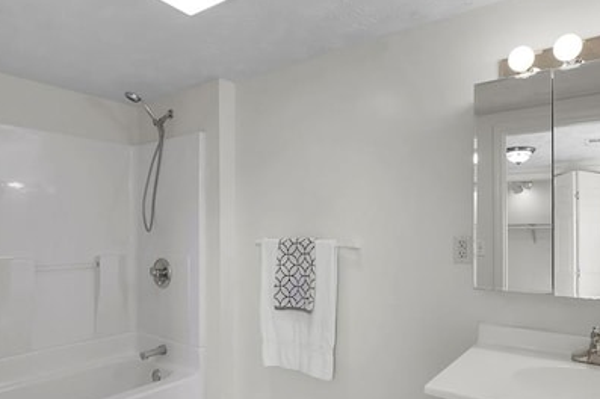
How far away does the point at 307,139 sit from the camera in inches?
94.2

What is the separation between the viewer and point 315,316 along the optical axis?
2.22 metres

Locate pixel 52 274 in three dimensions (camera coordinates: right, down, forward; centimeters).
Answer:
(-153, 47, 277)

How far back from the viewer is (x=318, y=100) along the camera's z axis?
2.36 m

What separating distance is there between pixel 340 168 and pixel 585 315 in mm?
1258

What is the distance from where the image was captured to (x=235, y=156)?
2.76m

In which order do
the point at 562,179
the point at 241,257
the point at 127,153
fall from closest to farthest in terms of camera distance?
the point at 562,179 < the point at 241,257 < the point at 127,153

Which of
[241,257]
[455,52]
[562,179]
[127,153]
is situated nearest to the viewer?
[562,179]

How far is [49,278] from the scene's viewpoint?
9.04ft

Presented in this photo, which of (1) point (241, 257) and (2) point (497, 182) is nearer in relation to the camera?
(2) point (497, 182)

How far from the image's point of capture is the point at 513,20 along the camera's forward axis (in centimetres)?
176

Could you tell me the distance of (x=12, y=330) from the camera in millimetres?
2563

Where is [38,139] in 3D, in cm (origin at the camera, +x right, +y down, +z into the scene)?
(-157, -35, 277)

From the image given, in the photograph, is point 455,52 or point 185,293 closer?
point 455,52

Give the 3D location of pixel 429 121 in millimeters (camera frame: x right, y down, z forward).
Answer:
(586, -343, 1941)

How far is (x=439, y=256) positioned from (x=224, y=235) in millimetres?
1342

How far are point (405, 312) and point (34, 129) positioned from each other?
7.98 feet

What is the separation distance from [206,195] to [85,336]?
123 centimetres

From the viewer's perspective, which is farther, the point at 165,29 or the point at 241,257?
the point at 241,257

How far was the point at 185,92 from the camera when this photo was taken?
9.76 ft

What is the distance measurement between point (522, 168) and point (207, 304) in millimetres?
1960

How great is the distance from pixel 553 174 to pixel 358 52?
1107 millimetres

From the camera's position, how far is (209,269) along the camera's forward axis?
8.95ft
